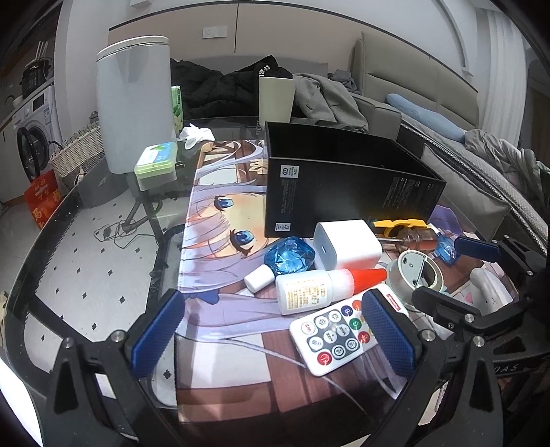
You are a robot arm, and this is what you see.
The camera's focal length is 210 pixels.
Looking at this photo, what's the depth of the remote at [340, 335]? Answer in centimetres. Tell me briefly.
=> 11.3 centimeters from the camera.
depth from camera for the point at [413, 219]
Answer in centimetres. Tell me briefly.
=> The point at [413, 219] sits about 17.9 centimeters away.
depth of the point at [251, 316]
Answer in centimetres. Tell me briefly.
=> About 12.7 centimeters.
